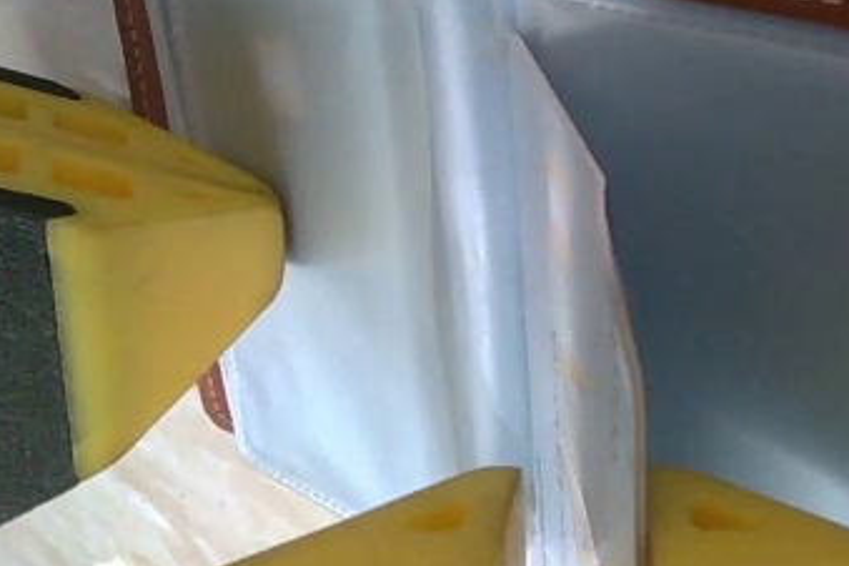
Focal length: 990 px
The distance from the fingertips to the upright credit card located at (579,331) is 20 mm.
